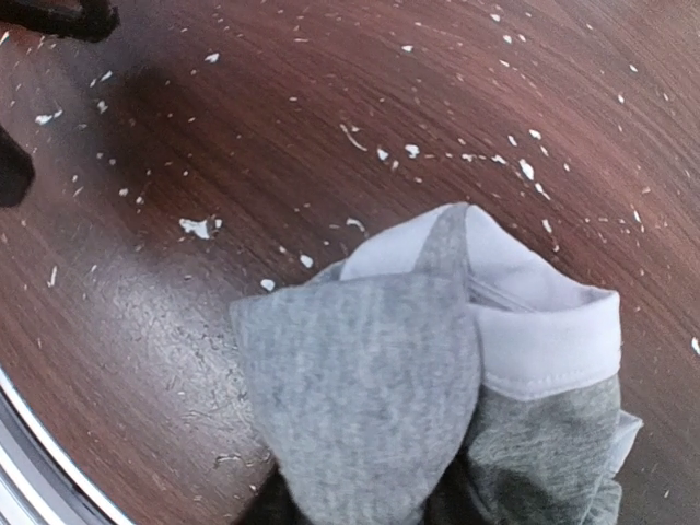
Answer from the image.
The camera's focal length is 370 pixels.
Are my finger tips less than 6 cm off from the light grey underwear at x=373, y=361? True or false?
true

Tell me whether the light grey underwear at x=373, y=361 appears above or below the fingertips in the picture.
above

